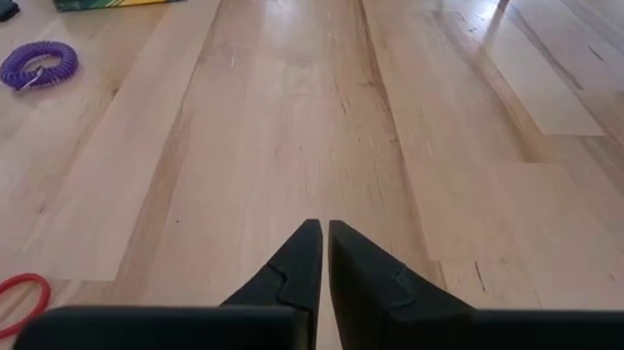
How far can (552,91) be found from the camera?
26.8 centimetres

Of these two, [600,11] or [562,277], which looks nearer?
[562,277]

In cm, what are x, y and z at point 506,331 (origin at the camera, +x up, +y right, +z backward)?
(-1.4, 1.8, -3.4)

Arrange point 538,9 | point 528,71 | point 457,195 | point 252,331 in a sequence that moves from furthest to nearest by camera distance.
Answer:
point 538,9
point 528,71
point 457,195
point 252,331

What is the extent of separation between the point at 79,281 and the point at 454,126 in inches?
8.72

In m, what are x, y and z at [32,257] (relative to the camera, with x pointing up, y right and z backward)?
(-0.037, -0.126, -0.157)

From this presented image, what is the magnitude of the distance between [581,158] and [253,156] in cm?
19.4

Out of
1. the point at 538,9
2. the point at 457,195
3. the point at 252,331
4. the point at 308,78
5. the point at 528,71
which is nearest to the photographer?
the point at 252,331

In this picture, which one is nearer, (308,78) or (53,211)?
(53,211)

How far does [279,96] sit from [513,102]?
160mm

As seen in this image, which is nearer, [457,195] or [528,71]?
[457,195]

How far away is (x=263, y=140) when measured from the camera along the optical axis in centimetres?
21.7

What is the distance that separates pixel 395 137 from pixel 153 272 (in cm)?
15.3

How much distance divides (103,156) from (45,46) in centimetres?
13.3

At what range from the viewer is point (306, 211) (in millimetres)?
184

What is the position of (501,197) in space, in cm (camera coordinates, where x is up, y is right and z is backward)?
(-1.2, 10.0, -19.7)

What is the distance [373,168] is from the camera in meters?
0.206

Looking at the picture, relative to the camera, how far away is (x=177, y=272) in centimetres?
15.7

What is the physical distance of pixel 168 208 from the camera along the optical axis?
17.9cm

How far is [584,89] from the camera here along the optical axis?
0.272m

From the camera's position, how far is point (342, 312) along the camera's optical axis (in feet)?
0.272

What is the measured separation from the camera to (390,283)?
0.068 metres

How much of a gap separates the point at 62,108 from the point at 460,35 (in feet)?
1.034
